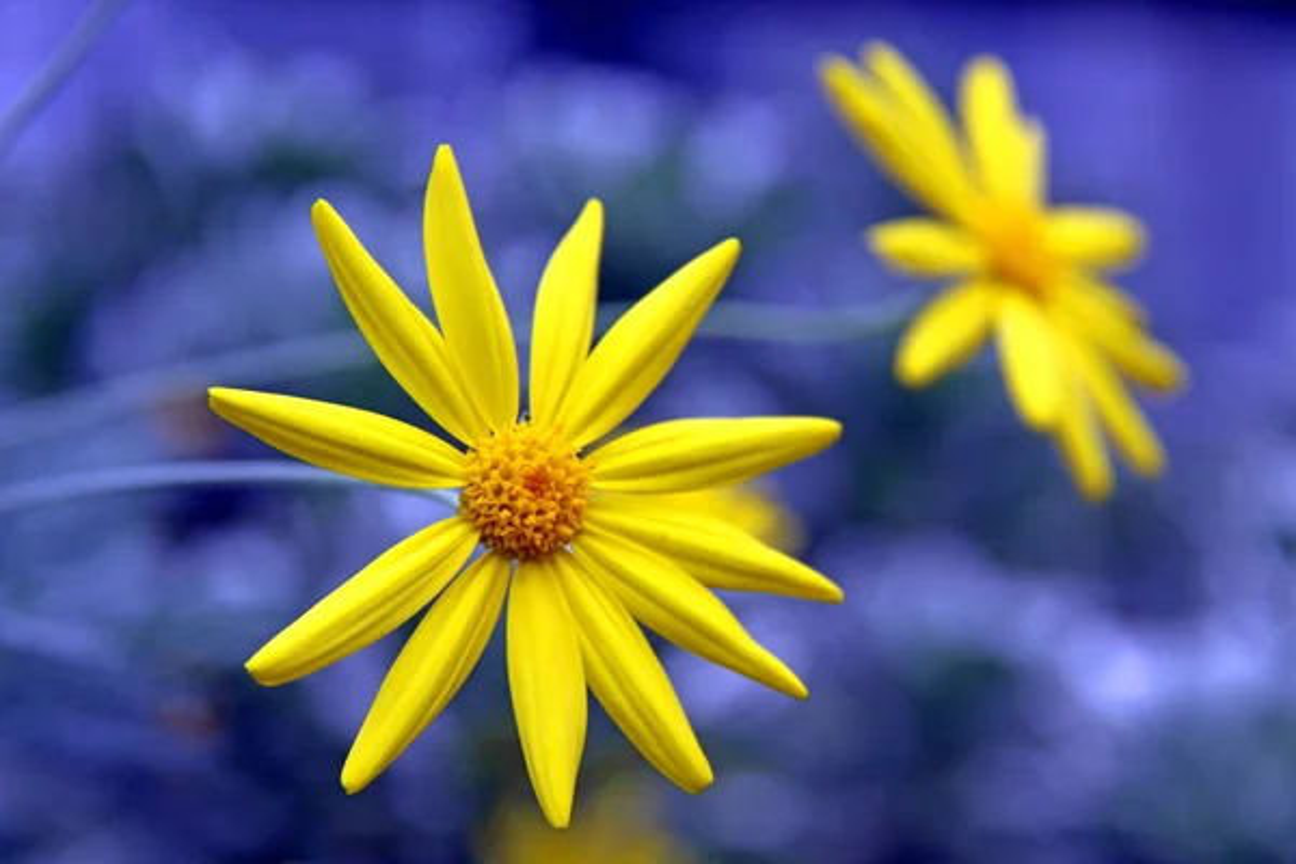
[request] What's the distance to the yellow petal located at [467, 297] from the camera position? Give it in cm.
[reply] ~16.3 cm.
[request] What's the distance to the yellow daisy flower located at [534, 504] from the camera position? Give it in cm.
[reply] ~16.4 cm.
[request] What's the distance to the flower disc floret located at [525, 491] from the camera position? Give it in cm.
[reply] ~16.4 cm.
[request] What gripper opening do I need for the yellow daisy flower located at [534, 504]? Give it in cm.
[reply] ~5.0 cm.
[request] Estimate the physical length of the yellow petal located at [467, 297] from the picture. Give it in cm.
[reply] ~2.1 cm.
